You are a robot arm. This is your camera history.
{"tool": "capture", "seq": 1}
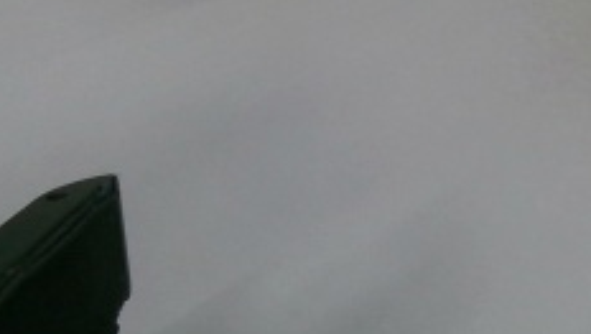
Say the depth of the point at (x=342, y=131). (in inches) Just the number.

6.7

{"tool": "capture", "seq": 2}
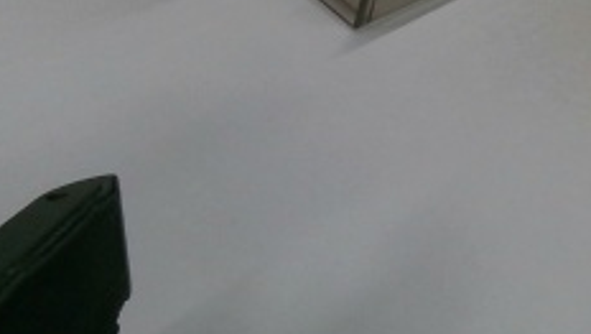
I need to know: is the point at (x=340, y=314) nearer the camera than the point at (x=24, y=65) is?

yes

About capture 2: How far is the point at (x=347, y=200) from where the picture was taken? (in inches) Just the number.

6.0

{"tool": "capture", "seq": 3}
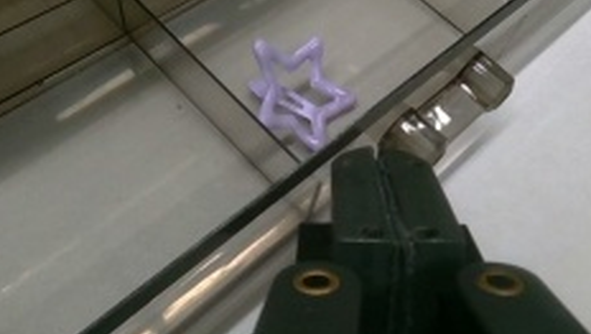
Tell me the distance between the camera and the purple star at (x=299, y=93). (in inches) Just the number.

5.5

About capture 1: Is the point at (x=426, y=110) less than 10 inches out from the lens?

yes

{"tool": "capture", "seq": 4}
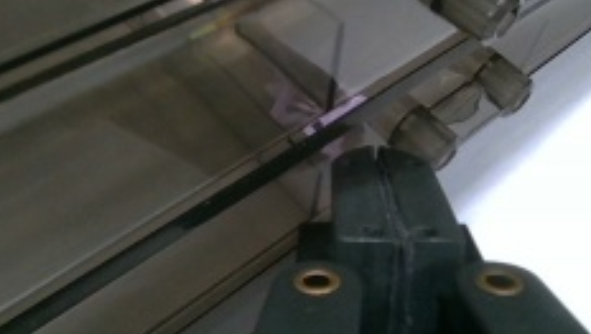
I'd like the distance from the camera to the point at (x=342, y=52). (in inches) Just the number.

3.1

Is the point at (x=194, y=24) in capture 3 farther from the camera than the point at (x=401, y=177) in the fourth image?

yes

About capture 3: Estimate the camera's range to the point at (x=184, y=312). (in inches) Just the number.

4.3

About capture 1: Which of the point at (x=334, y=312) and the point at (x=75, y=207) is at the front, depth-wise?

point at (x=75, y=207)

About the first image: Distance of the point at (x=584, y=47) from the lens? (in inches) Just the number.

8.3

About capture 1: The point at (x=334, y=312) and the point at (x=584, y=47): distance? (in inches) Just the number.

6.0

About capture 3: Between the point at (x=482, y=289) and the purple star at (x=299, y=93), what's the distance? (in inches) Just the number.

3.3

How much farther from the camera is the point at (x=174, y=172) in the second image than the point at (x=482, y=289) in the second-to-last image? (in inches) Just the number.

3.5

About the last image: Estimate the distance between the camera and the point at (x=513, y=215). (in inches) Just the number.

4.9

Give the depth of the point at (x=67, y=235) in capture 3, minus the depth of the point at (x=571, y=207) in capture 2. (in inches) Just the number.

-1.7

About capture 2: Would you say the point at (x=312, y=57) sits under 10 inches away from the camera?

yes

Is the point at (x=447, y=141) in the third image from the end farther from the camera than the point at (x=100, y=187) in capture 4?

yes

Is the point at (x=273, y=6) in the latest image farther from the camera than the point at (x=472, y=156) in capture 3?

no

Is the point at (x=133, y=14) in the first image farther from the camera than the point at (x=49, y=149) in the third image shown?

yes

